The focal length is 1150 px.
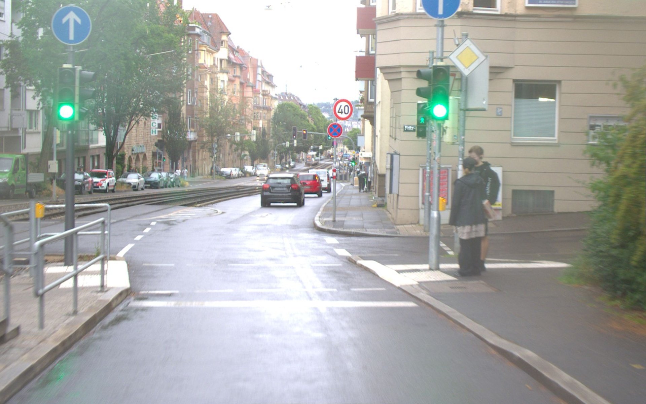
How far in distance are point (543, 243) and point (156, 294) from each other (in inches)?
457

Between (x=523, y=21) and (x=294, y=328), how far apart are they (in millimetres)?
18990

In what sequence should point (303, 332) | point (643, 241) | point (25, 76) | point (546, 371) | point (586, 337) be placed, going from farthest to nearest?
point (25, 76) > point (643, 241) > point (303, 332) > point (586, 337) > point (546, 371)

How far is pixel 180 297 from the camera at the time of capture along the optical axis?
13.8m

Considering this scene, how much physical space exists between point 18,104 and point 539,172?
4839cm

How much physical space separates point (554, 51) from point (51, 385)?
22491 millimetres

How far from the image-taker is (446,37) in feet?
93.4

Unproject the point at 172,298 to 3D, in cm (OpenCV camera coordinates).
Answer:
(-179, 119, 1385)

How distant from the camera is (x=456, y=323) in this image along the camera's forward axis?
11.8 m

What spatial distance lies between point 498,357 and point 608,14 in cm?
2072

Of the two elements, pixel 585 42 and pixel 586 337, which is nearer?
pixel 586 337

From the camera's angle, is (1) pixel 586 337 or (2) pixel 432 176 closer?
(1) pixel 586 337

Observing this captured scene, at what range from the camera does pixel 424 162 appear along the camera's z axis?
29150 millimetres

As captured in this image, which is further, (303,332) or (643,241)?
(643,241)

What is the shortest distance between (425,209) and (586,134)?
445 cm

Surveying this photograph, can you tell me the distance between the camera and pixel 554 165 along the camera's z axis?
2903 cm

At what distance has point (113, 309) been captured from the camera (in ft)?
39.9

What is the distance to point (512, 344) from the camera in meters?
9.87

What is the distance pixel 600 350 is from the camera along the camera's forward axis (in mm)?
9358

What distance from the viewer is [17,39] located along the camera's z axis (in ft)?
201

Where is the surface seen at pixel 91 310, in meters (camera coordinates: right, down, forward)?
(-2.50, 1.21, 12.55)

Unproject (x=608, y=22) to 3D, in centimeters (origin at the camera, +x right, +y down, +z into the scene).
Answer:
(716, -433, 2871)

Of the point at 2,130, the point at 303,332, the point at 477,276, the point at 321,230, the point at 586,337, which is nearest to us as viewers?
the point at 586,337
